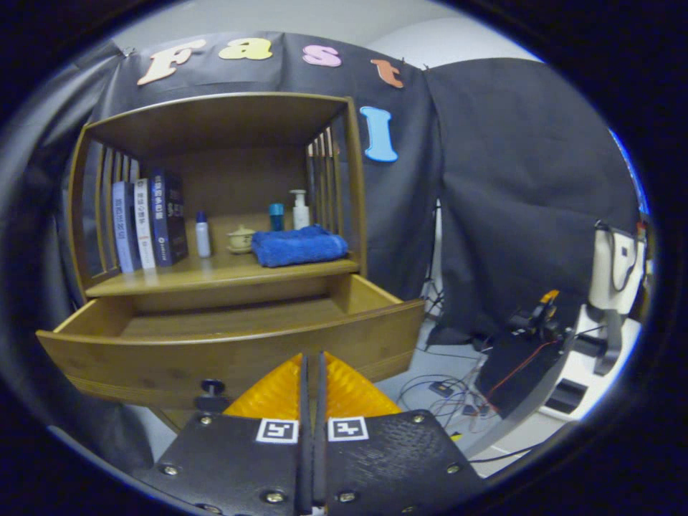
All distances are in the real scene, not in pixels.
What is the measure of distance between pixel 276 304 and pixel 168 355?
361 mm

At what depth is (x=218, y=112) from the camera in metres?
0.351

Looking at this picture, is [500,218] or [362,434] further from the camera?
[500,218]

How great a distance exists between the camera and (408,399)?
836 mm

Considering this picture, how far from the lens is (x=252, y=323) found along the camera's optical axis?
42.7 centimetres

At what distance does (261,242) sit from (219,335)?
28.6 centimetres

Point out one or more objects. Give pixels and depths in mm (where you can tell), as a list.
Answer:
- dark knob [211, 388]
- folded blue towel [298, 246]: 433 mm
- drawer [223, 342]: 180 mm
- countertop [195, 276]: 364 mm
- wooden cabinet [216, 208]: 625 mm

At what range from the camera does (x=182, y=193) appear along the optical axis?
56.1 cm

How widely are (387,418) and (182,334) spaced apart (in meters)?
0.447

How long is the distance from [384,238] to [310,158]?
1.521 feet

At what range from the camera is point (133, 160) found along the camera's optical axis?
0.409 m

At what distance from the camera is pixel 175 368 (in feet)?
0.536

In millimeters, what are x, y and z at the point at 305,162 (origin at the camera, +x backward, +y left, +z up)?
(-687, 114, 352)

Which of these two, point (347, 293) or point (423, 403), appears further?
point (423, 403)

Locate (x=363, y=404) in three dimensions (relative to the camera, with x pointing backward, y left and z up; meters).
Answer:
(-0.077, -0.010, -0.067)

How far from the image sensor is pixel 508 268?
883mm

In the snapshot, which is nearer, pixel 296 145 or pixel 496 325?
pixel 296 145

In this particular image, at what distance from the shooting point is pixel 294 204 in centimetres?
72.6
